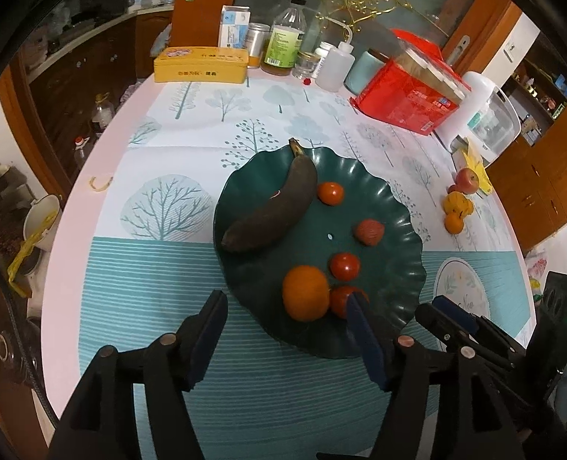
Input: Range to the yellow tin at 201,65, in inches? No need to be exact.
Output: 12 inches
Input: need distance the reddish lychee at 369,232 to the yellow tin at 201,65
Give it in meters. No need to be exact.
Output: 0.40 meters
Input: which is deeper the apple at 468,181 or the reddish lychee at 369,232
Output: the apple
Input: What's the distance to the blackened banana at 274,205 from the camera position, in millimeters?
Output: 205 millimeters
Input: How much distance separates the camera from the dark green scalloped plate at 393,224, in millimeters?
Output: 269 millimeters
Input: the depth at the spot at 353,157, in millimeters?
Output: 333 millimeters
